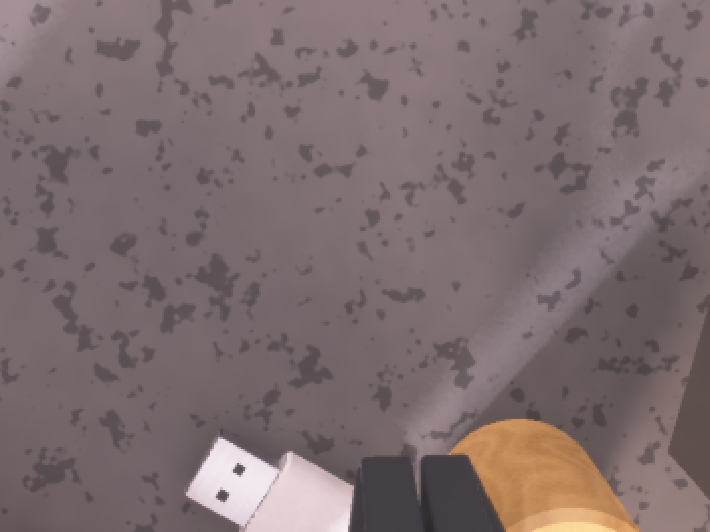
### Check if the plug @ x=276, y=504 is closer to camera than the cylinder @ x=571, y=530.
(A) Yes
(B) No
B

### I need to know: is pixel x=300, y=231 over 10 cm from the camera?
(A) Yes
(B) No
A

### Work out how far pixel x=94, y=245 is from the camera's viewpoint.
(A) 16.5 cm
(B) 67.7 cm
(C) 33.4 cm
A

